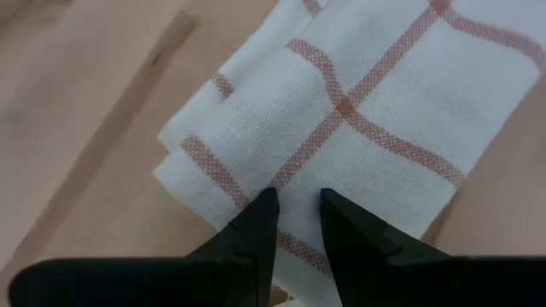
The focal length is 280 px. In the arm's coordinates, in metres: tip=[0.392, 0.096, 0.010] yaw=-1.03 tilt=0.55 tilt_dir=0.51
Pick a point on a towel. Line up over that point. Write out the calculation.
Towel: pixel (359, 102)
Where the gripper would land: (300, 204)
Gap right in the image ≈ 0.024 m
Gap up in the image ≈ 0.040 m
Image right, in the arm's axes = (cos(yaw), sin(yaw)) = (cos(-1.03), sin(-1.03)) = (0.515, -0.857)
Image up, in the arm's axes = (-sin(yaw), cos(yaw)) = (0.857, 0.515)
Move = gap right · image right + gap up · image up = 0.024 · (0.515, -0.857) + 0.040 · (0.857, 0.515) = (0.047, 0.000) m
Target = tip + move = (0.392, 0.096) + (0.047, 0.000) = (0.439, 0.096) m
Distance to move = √(0.047² + 0.000²) = 0.047 m
Already lined up (within 0.02 m)? 0.047 ≥ 0.02, so no
